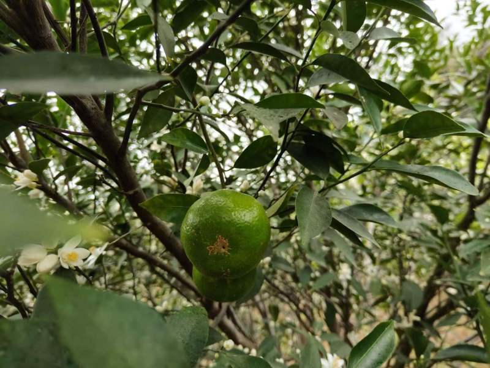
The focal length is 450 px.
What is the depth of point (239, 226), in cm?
27.9
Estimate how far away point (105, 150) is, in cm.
31.4
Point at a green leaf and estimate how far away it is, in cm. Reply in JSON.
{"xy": [430, 175], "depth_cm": 30.0}
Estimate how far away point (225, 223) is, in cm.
27.7
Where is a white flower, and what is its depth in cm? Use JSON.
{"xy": [72, 253], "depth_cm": 30.4}
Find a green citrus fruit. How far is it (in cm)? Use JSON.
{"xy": [225, 233], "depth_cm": 27.8}
